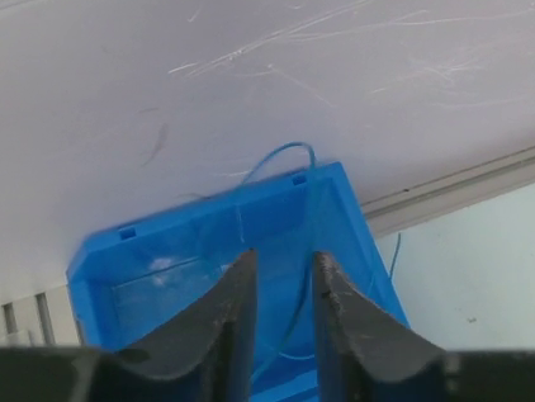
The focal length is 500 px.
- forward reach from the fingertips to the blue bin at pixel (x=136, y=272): 15.0 cm
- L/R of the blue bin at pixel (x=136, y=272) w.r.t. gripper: left
